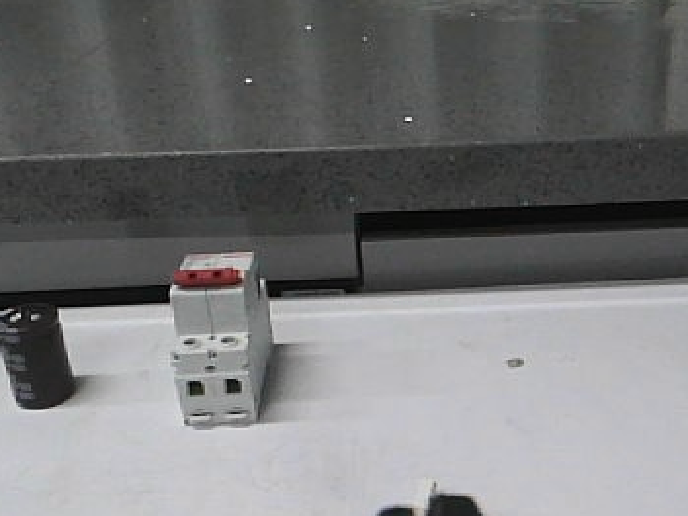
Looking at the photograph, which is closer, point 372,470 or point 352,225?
point 372,470

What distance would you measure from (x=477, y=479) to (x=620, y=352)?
0.134 m

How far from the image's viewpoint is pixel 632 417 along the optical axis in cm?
44.7

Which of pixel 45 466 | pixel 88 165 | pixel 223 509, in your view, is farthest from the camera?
pixel 88 165

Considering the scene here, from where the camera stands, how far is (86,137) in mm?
582

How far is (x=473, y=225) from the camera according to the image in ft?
1.920

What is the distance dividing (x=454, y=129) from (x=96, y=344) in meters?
0.236

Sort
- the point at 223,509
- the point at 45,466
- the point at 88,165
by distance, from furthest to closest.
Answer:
1. the point at 88,165
2. the point at 45,466
3. the point at 223,509

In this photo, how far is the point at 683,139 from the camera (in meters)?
0.524

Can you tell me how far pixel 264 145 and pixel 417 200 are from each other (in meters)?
0.091

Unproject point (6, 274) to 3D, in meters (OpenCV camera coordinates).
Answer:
(-0.202, 0.011, 0.602)

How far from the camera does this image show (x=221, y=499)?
0.415m

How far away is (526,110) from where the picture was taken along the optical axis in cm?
58.2

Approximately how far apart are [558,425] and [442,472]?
0.065 m

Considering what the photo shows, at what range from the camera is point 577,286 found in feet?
1.894

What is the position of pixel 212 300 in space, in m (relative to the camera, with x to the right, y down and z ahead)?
(-0.061, 0.020, 0.456)

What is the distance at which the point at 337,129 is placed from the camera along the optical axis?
57.1 cm

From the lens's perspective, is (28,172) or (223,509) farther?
(28,172)

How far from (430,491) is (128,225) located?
10.46 inches

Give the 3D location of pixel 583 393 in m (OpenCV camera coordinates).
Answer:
(0.119, 0.067, 0.468)

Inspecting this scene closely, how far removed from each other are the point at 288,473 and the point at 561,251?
0.240m

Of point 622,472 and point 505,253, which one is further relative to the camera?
point 505,253

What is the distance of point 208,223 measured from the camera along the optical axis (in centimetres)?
57.4
